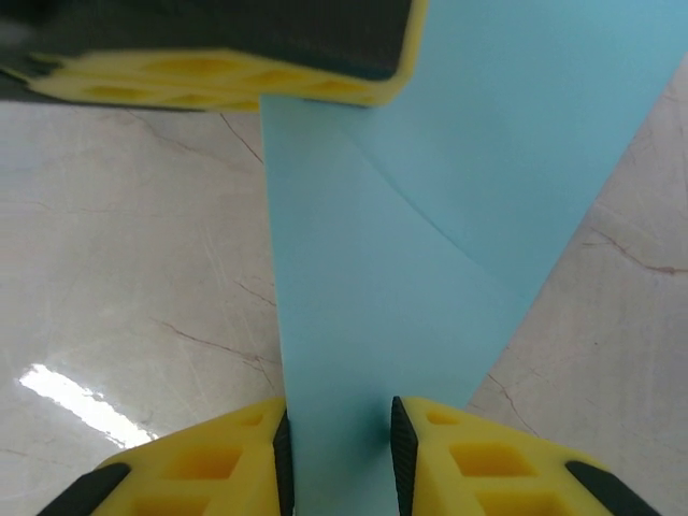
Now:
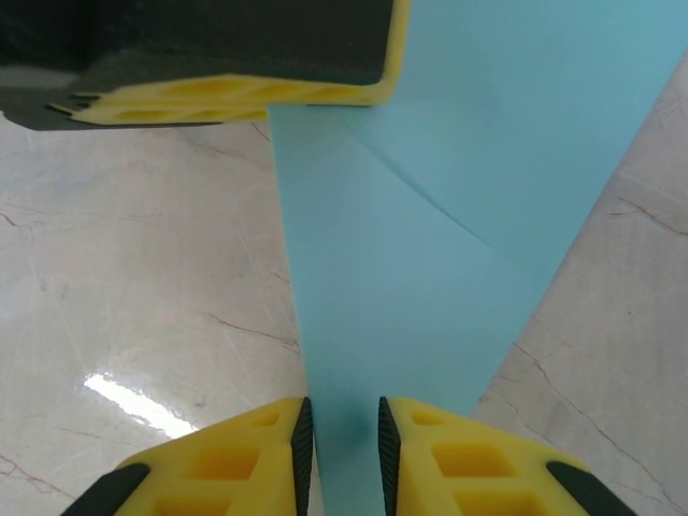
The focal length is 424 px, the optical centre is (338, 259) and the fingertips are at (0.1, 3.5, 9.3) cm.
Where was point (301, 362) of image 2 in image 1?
[262, 378]
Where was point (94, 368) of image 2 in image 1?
[25, 375]
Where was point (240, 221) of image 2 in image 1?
[204, 224]
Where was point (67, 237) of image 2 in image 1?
[5, 227]
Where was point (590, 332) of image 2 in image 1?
[558, 362]
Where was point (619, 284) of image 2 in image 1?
[588, 314]
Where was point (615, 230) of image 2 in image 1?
[587, 260]
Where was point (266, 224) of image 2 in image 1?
[233, 229]
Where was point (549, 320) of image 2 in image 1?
[519, 348]
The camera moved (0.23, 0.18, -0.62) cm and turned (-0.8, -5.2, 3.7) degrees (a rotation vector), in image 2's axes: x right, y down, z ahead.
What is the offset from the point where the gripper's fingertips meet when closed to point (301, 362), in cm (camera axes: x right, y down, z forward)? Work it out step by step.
Same point in image 1: (262, 378)
Lens distortion: small, but the parallax is too slight for a reliable depth
Depth by eye: about 11.7 cm
Right of the camera = (x - centre x) * depth / focal length = (301 - 338) * 11.7 / 424 = -1.0 cm
Down from the camera = (y - centre y) * depth / focal length = (362 - 259) * 11.7 / 424 = 2.8 cm
From the fingertips = (right, down, depth) - fingertips = (-1.0, 2.8, 11.7) - (0.1, 3.5, 9.3) = (-1.1, -0.7, 2.4) cm
Between the fingers? no
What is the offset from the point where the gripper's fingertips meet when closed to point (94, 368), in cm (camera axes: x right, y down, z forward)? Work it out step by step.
Same point in image 1: (25, 375)
Lens distortion: small
Without the rotation = (25, 375) rotated by (0.8, 5.2, -3.7) degrees = (89, 380)
Disparity in y = 380 - 368 = 12 px
Pixels from centre = 380 - 259 = 121 px
Depth = (focal length * move down - pixels from centre * move ahead) / disparity = (424 * 0.18 - 121 * (-0.62)) / 12 = (76.32 - (-75.02)) / 12 = 151.34 / 12 = 12.6 cm
Right of the camera: about -7.4 cm
Down from the camera: about 3.3 cm
From the fingertips = (right, down, depth) - fingertips = (-7.4, 3.3, 12.6) - (0.1, 3.5, 9.3) = (-7.5, -0.2, 3.3) cm
Between the fingers? no
